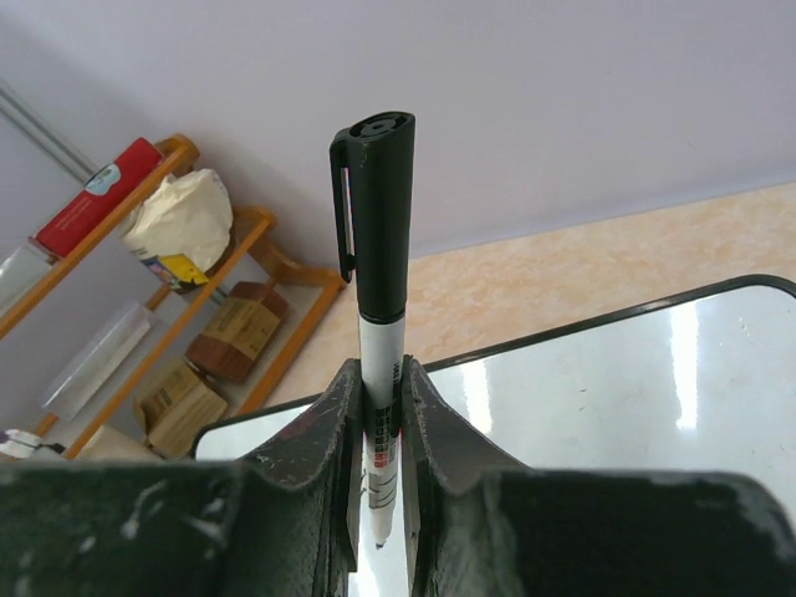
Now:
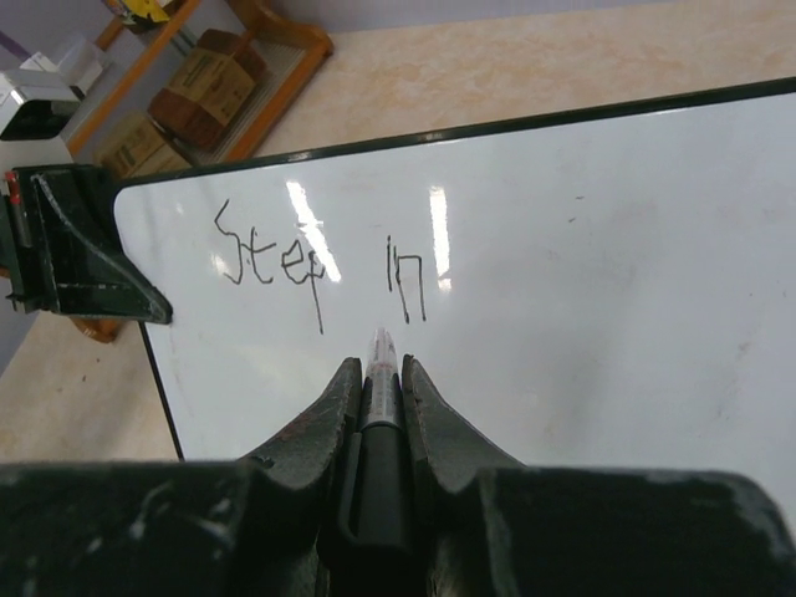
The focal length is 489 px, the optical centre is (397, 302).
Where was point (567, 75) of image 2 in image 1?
[552, 282]
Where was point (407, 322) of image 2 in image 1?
hidden
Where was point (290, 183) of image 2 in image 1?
hidden
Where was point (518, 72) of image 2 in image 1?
[509, 285]
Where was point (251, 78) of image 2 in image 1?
[276, 317]
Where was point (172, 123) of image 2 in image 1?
[206, 363]
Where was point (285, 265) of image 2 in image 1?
hidden
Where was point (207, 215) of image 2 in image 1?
hidden
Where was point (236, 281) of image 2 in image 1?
hidden
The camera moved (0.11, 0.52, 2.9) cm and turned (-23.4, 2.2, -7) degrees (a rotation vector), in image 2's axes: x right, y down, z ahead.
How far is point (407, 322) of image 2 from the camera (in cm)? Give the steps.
Match in image 1: hidden, so can't triangulate
Depth by eye ≈ 27.9 cm
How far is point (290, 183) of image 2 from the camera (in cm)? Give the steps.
Match in image 1: hidden, so can't triangulate
Depth by eye ≈ 27.5 cm
